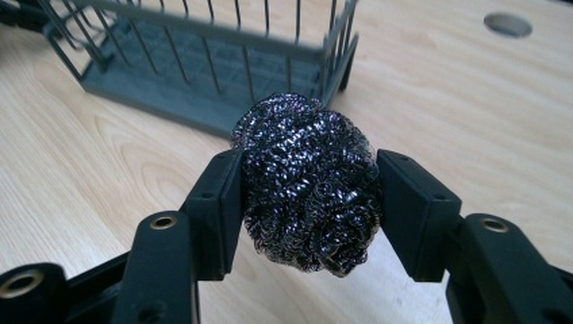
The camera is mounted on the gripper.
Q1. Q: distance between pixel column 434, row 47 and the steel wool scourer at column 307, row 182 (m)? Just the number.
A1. 0.291

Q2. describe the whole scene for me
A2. A black two-fingered gripper is holding a shiny, curly metal scourer over a light wood-grain surface. Behind it sits a dark grey wire-sided rack or basket with a flat base. There is also a round grey spot or hole on the surface toward the upper right.

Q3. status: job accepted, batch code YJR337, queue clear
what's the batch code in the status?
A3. The batch code is YJR337.

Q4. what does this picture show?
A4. It shows a metal scouring pad between the black jaws of a gripper, with a dark rack behind it on a pale wood-look surface.

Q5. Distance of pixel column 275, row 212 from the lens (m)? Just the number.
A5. 0.090

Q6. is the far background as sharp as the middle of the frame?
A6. No, the background looks softer than the middle of the frame.

